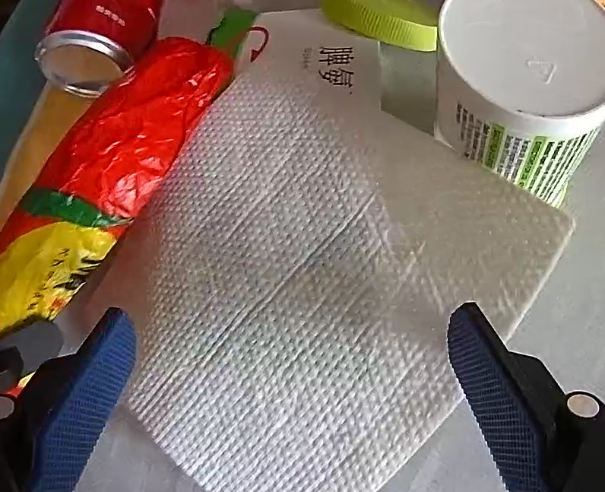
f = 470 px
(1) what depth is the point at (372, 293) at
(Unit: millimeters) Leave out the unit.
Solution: 135
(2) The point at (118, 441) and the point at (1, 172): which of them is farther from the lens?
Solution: point at (1, 172)
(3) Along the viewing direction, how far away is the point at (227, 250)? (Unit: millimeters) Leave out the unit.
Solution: 152
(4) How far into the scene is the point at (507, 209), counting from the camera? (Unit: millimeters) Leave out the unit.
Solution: 125
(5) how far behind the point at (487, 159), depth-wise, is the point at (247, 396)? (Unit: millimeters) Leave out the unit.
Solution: 22
